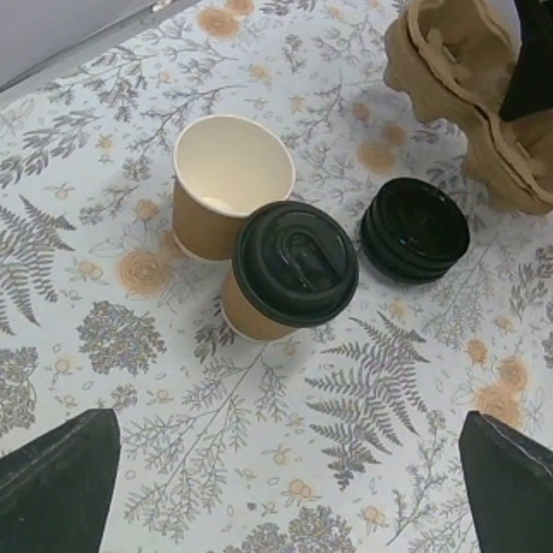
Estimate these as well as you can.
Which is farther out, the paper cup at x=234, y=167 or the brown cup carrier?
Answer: brown cup carrier
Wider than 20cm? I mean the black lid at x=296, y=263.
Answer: no
